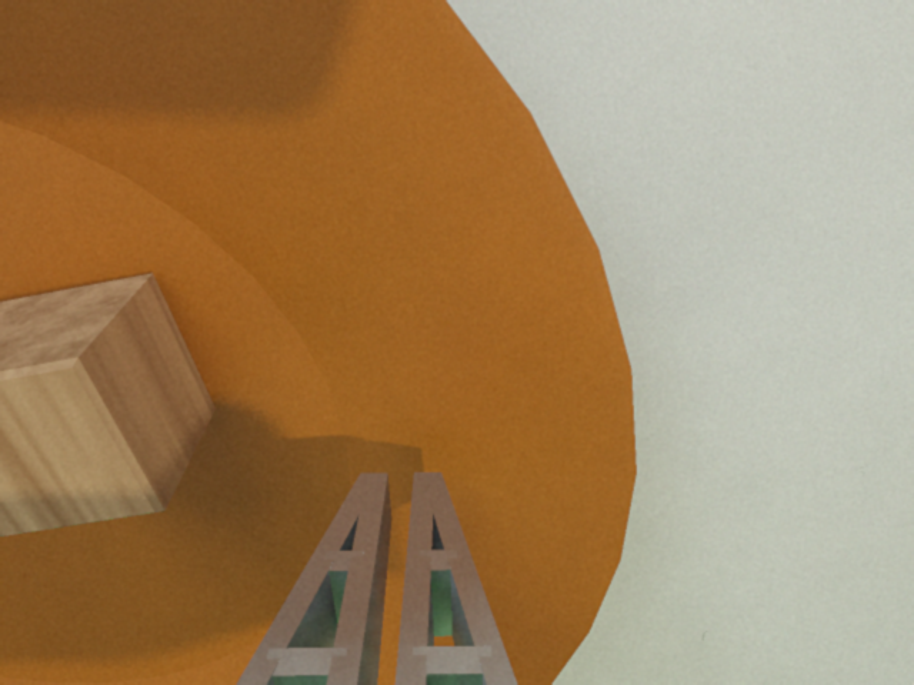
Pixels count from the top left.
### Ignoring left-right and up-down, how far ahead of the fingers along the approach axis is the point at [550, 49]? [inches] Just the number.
0.7

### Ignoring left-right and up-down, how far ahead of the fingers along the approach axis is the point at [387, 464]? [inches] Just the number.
0.4

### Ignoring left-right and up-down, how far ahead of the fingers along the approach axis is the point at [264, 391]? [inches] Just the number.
0.5

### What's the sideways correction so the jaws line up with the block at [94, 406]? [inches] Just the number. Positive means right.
-1.5

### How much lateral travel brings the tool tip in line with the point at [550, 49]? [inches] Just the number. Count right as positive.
0.9

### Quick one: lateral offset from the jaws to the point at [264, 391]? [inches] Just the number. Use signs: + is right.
-1.0

